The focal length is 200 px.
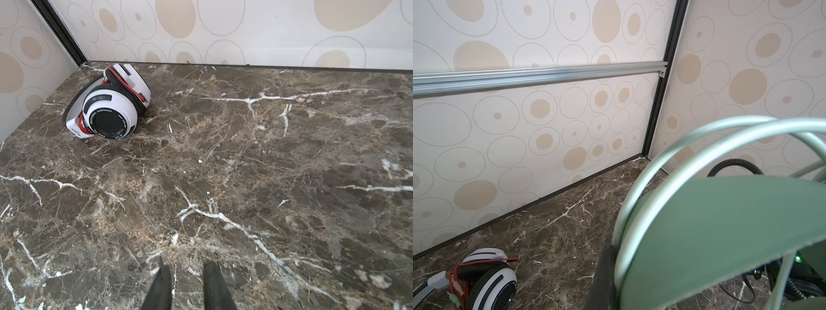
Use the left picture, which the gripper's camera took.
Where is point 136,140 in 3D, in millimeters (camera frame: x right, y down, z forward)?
(-143, -26, 391)

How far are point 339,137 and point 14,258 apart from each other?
0.54m

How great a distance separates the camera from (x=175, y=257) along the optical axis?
10.07 inches

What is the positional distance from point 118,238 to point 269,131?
283 millimetres

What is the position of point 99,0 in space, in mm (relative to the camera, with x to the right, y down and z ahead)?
(-279, -378, 504)

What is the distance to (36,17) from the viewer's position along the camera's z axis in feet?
1.86

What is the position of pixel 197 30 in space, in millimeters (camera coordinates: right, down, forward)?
(-25, -273, 472)

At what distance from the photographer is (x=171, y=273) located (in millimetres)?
247

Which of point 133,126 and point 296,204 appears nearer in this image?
point 296,204

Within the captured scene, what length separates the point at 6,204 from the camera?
0.37 m

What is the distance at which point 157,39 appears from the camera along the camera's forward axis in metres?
0.53

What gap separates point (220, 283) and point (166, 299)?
2.1 cm

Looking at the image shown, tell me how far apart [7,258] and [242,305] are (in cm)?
37.9

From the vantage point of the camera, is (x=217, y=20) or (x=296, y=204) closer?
(x=296, y=204)

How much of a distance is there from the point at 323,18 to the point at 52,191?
579mm

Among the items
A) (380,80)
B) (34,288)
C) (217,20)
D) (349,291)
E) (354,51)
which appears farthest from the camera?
(217,20)

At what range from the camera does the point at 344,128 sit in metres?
0.32

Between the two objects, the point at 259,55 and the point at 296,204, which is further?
the point at 259,55

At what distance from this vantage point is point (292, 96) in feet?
1.22

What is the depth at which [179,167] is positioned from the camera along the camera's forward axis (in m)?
0.33

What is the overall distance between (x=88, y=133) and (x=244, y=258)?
0.36 m

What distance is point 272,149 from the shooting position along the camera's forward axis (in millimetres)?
320

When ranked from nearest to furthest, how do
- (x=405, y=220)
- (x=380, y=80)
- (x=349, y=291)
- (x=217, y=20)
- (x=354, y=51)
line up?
(x=349, y=291)
(x=405, y=220)
(x=380, y=80)
(x=354, y=51)
(x=217, y=20)
